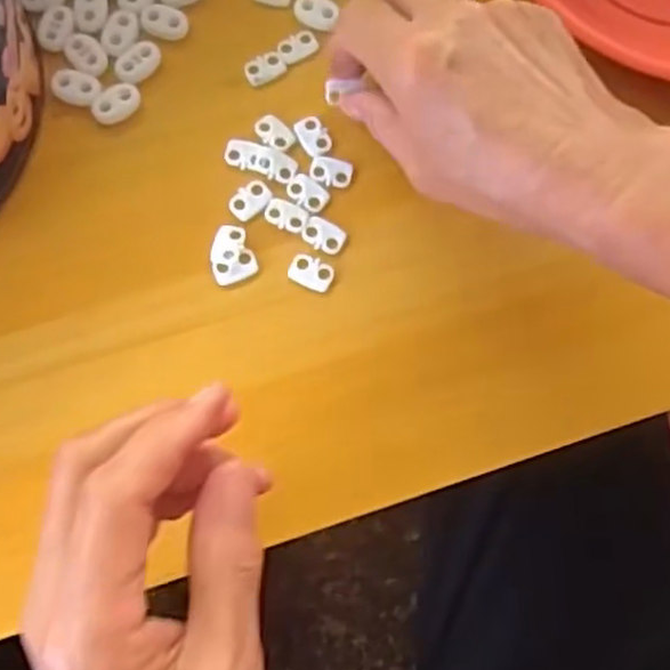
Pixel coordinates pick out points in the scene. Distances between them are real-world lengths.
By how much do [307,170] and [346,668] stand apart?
0.609 metres

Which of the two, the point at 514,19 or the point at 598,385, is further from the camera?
the point at 598,385

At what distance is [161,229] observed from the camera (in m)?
0.354

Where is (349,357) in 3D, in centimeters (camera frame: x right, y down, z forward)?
(0.6, 0.9, 34.7)

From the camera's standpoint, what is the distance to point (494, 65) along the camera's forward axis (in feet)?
0.946

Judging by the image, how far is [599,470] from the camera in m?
0.398

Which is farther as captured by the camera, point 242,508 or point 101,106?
point 101,106

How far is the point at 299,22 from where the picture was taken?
376mm

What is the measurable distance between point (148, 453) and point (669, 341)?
0.678 feet

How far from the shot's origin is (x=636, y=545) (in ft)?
1.321

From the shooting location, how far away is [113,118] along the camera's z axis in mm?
360

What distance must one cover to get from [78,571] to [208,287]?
14.3 centimetres

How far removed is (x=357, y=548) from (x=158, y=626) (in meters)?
0.637

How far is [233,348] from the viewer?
1.133 feet

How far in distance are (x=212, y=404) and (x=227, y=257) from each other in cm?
10.7

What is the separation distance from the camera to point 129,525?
23.9 cm

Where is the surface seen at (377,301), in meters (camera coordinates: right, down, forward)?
(0.018, -0.014, 0.352)

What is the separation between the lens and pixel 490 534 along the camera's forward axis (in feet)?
1.378

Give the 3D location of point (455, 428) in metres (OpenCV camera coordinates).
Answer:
(0.049, 0.037, 0.339)

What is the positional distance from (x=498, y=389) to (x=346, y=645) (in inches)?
22.45

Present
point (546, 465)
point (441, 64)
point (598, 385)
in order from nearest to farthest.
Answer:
point (441, 64)
point (598, 385)
point (546, 465)

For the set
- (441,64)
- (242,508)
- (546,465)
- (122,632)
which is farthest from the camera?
(546,465)

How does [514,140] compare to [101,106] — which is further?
[101,106]
